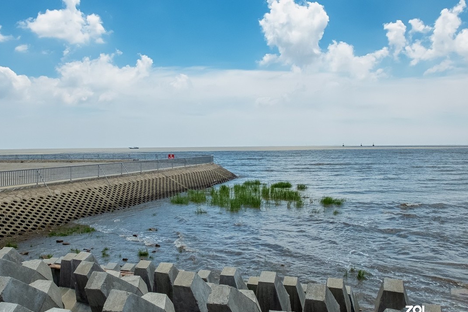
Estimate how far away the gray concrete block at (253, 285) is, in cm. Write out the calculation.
Edge pixels: (254, 276), (254, 293)
Actual span ≈ 26.9 cm
Span in pixels = 293 - 276 = 17 px
Focal length ≈ 380 px
Distance from the camera = focal length * actual span / span in pixels = 380 * 26.9 / 17 = 601.3 cm
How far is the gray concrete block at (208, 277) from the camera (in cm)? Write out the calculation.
Edge pixels: (198, 271), (216, 282)
Actual span ≈ 34.7 cm
Span in pixels = sqrt((216 - 198)^2 + (282 - 271)^2) = 21 px
Distance from the camera = focal length * actual span / span in pixels = 380 * 34.7 / 21 = 627.9 cm
